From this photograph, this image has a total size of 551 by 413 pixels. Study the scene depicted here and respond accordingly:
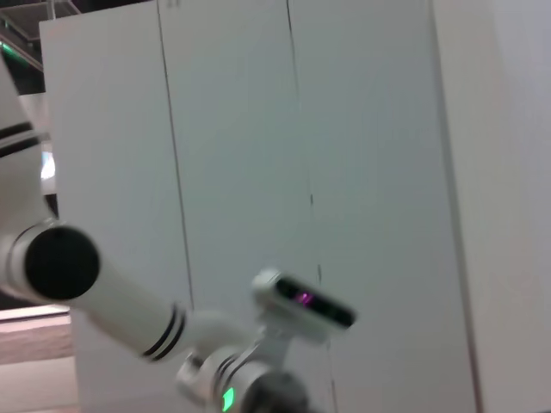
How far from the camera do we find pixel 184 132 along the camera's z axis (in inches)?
56.18

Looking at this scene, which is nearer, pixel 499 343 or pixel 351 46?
pixel 499 343

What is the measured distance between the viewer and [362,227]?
1.375 meters

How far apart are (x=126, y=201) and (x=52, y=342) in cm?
299.8

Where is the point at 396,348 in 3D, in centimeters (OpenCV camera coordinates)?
(29.9, 36.4, 136.5)

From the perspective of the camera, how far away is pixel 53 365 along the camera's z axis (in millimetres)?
3560

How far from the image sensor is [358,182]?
4.518ft

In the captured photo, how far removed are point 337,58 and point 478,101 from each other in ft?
1.423

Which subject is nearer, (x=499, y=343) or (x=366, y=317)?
(x=499, y=343)

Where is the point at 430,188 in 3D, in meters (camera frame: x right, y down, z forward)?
(0.385, -0.051, 1.354)

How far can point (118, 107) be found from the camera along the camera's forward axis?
4.730 feet

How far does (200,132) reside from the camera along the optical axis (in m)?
1.423

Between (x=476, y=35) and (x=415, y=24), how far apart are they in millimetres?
334

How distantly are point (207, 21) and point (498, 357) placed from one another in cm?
110.5

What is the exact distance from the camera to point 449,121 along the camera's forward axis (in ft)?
4.199

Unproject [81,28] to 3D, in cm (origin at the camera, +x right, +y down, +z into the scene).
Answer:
(-55.3, -49.7, 145.3)

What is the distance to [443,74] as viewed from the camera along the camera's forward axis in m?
1.285

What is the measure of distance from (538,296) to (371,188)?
0.549 meters

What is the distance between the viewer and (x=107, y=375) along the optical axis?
1494 millimetres

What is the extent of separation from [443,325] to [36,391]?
2.886 metres
